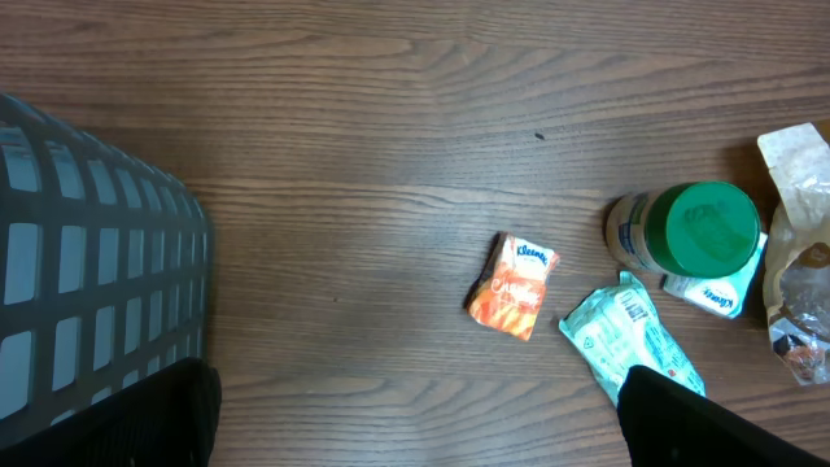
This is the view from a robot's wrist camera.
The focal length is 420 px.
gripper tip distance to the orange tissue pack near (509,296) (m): 0.24
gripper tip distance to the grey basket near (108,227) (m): 0.18
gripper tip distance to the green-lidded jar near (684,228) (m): 0.26
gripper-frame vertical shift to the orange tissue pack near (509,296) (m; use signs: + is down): 0.11
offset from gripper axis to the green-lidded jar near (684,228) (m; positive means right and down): (0.18, 0.05)
